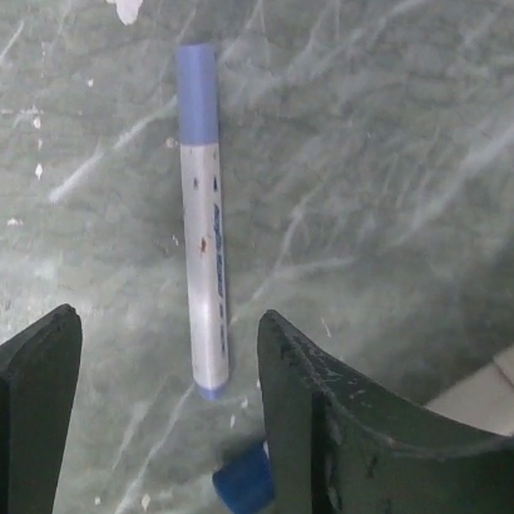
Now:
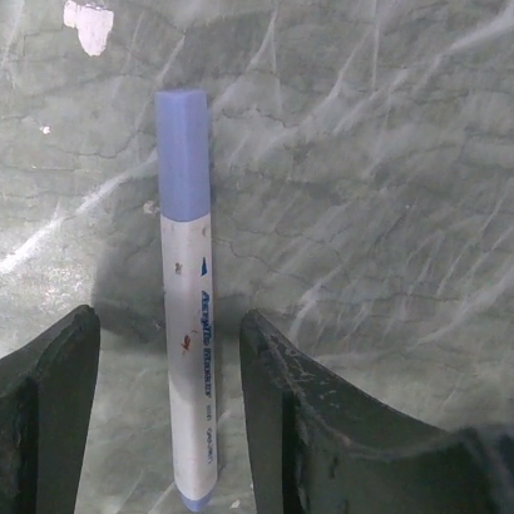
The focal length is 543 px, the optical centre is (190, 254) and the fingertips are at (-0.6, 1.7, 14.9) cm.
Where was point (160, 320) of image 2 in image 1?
[179, 235]
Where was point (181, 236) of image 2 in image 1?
[197, 157]
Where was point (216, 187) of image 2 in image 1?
[222, 123]
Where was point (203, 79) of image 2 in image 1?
[211, 39]
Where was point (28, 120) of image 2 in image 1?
[76, 76]
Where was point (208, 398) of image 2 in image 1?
[221, 298]
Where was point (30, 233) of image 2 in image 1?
[76, 167]
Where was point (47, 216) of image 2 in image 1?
[89, 152]
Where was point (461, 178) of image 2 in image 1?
[408, 111]
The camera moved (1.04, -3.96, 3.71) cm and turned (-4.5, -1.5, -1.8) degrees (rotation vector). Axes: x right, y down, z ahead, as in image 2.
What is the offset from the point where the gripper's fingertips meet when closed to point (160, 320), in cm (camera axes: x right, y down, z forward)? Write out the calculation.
In image 1: (179, 235)
Lens distortion: small
Without the rotation = (179, 235) rotated by (4.5, 1.5, 1.8) degrees = (194, 192)
Parallax in y = 192 - 320 = -128 px
Pixels from centre = 192 - 254 = -62 px
Depth = (focal length * move down - pixels from centre * move ahead) / parallax = (543 * (-3.96) - (-62) * 3.71) / (-128) = (-2150.28 - (-230.02)) / (-128) = -1920.26 / (-128) = 15.0 cm
Right of the camera = (x - centre x) * depth / focal length = (160 - 190) * 15.0 / 543 = -0.8 cm
Down from the camera = (y - centre y) * depth / focal length = (320 - 254) * 15.0 / 543 = 1.8 cm
From the fingertips = (right, down, depth) - fingertips = (-0.8, 1.8, 15.0) - (-0.6, 1.7, 14.9) = (-0.2, 0.1, 0.1) cm
Would the fingertips close on that exact spot? yes
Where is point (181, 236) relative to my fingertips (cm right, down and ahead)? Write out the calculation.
In image 1: (197, 157)
Lens distortion: small
Without the rotation = (197, 157) rotated by (4.5, 1.5, 1.8) degrees = (215, 113)
Parallax in y = 113 - 236 = -123 px
Pixels from centre = 113 - 254 = -141 px
Depth = (focal length * move down - pixels from centre * move ahead) / parallax = (543 * (-3.96) - (-141) * 3.71) / (-123) = (-2150.28 - (-523.11)) / (-123) = -1627.17 / (-123) = 13.2 cm
Right of the camera = (x - centre x) * depth / focal length = (181 - 190) * 13.2 / 543 = -0.2 cm
Down from the camera = (y - centre y) * depth / focal length = (236 - 254) * 13.2 / 543 = -0.4 cm
From the fingertips = (right, down, depth) - fingertips = (-0.2, -0.4, 13.2) - (-0.6, 1.7, 14.9) = (0.4, -2.1, -1.7) cm
Would the fingertips close on that exact spot? no
